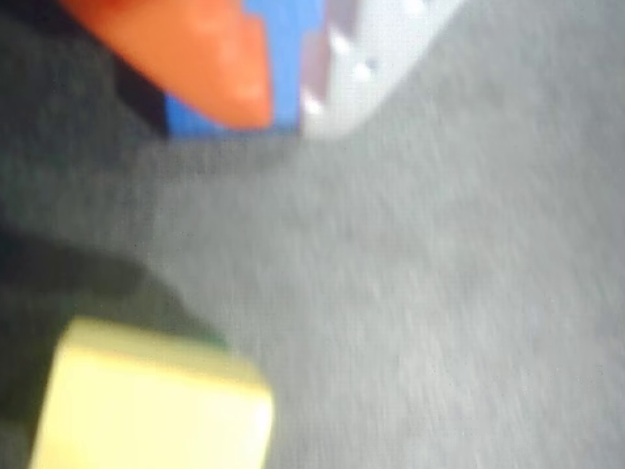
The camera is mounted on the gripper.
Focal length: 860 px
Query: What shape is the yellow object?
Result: It looks like a block with rounded corners.
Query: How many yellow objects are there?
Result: Just one.
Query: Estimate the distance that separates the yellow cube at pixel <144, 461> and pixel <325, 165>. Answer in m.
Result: 0.051 m
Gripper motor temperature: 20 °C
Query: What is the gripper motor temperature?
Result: 20 °C
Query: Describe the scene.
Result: A blurry view of a dark grey surface, with a yellow block-like object at the lower left. At the top, orange, blue and light grey parts come into view, and there are dark shadows on the left.
